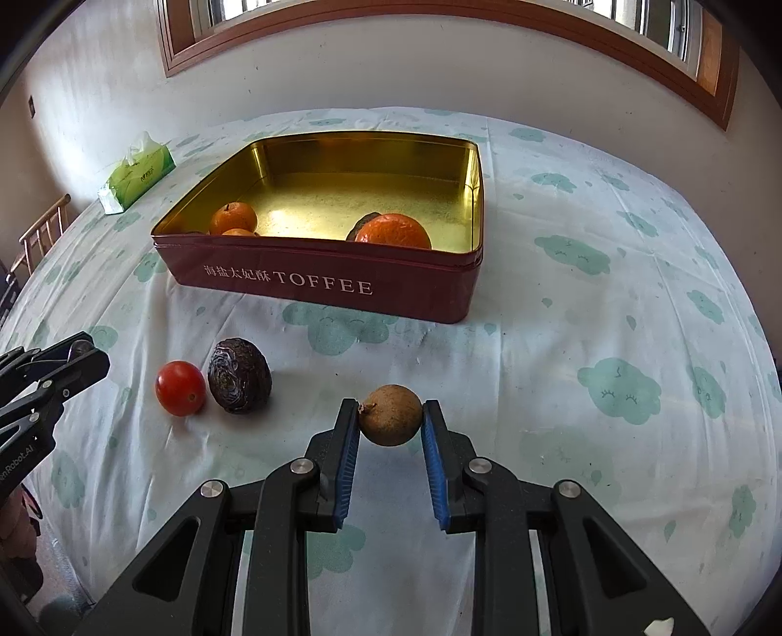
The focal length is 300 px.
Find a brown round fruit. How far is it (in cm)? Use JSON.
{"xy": [389, 416], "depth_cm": 10.3}
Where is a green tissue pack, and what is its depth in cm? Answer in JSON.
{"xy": [156, 164], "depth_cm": 33.7}
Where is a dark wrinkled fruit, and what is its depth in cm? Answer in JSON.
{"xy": [240, 376], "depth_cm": 12.9}
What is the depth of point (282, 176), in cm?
29.3
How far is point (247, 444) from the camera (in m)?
0.134
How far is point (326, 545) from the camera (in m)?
0.107
